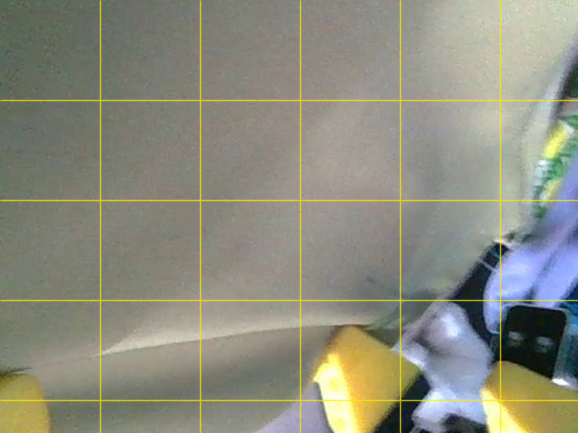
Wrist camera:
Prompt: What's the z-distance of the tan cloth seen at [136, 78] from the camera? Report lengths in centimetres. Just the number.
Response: 8.0

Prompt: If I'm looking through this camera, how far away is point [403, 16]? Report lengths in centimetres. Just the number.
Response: 12.4

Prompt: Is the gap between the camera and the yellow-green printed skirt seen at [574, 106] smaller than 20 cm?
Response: No

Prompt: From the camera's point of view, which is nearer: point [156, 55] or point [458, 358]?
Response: point [156, 55]

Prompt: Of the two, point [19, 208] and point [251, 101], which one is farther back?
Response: point [251, 101]

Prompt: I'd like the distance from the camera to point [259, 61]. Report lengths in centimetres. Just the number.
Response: 9.7

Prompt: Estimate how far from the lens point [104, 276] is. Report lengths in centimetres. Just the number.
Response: 10.0

